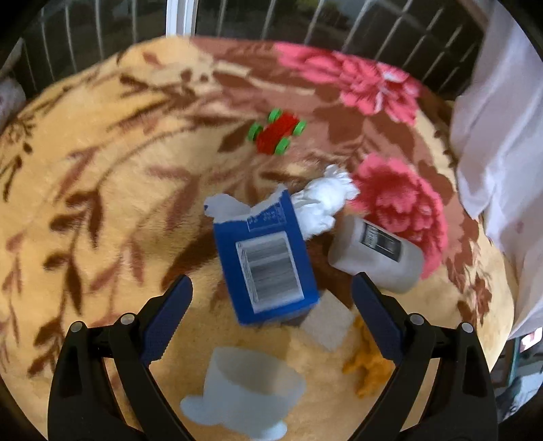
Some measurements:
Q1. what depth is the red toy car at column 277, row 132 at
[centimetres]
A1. 19.7 centimetres or so.

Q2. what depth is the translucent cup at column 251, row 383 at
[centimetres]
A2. 8.7 centimetres or so.

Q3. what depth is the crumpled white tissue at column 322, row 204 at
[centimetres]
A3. 15.7 centimetres or so.

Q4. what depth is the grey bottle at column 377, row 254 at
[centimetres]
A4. 14.1 centimetres or so.

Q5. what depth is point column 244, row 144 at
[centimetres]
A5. 20.3 centimetres or so.

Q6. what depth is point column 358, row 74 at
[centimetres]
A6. 33.1 centimetres or so.

